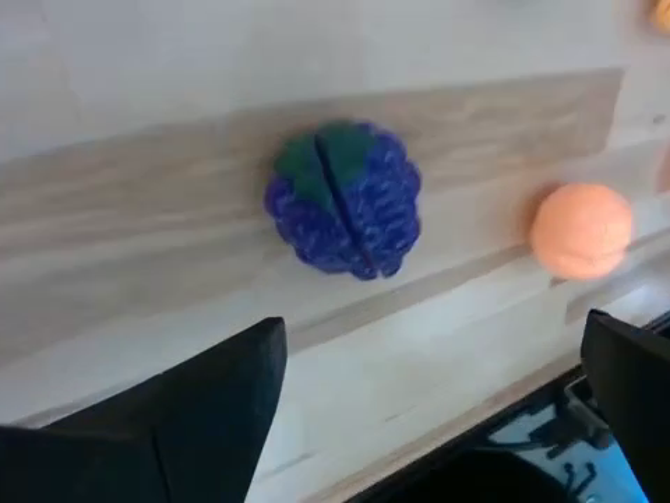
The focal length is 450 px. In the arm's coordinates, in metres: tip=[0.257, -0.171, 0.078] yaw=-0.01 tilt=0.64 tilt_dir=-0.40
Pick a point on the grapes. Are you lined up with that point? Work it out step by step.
Grapes: pixel (345, 200)
Going straight down, the gripper lands at: (345, 257)
Error right in the picture ~ 0.001 m
Error up in the picture ~ 0.018 m
Picture right, in the arm's axes = (cos(yaw), sin(yaw)) = (cos(-0.01), sin(-0.01)) = (1.000, -0.010)
Picture up, in the arm's axes = (-sin(yaw), cos(yaw)) = (0.010, 1.000)
Move = error right * picture right + error up * picture up = 0.001 * (1.000, -0.010) + 0.018 * (0.010, 1.000) = (0.001, 0.018) m
New position = tip + move = (0.257, -0.171) + (0.001, 0.018) = (0.258, -0.153) m
Distance to move = sqrt(0.001**2 + 0.018**2) = 0.018 m
Lined up (within 0.02 m)? 0.018 < 0.02, so yes
